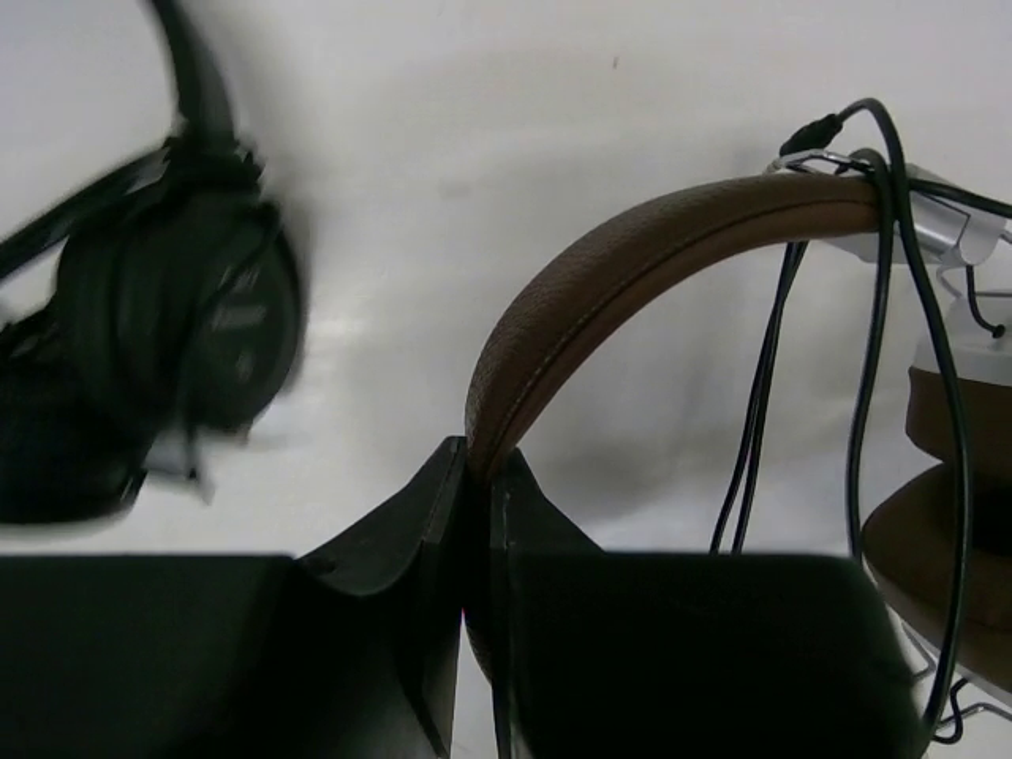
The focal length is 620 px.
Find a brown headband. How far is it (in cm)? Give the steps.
Position in the image: (687, 230)
Endpoints: (467, 403), (817, 176)
Apparent size = sqrt((817 - 467)^2 + (403 - 176)^2) = 417 px
True size ≈ 8.2 cm
Distance from the camera = focal length * true size / apparent size = 620 * 8.2 / 417 = 12.2 cm
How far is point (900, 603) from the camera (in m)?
0.164
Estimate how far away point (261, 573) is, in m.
0.034
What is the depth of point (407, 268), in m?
0.210
